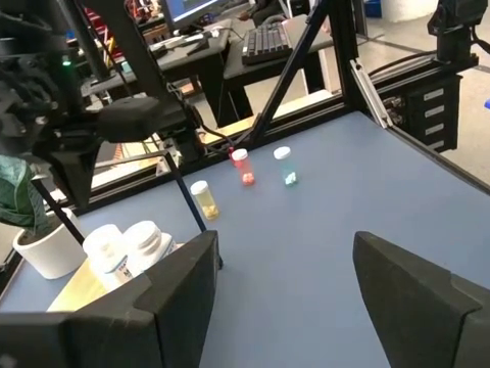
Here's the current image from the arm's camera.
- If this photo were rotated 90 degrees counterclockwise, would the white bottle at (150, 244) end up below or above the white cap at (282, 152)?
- below
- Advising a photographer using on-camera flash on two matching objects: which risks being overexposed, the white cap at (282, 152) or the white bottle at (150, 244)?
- the white bottle
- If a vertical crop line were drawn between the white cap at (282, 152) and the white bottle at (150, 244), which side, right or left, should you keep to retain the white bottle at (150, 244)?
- left
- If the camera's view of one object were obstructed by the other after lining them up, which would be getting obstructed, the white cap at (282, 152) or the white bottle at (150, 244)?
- the white cap
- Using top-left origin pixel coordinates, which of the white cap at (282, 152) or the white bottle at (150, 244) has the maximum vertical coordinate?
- the white bottle
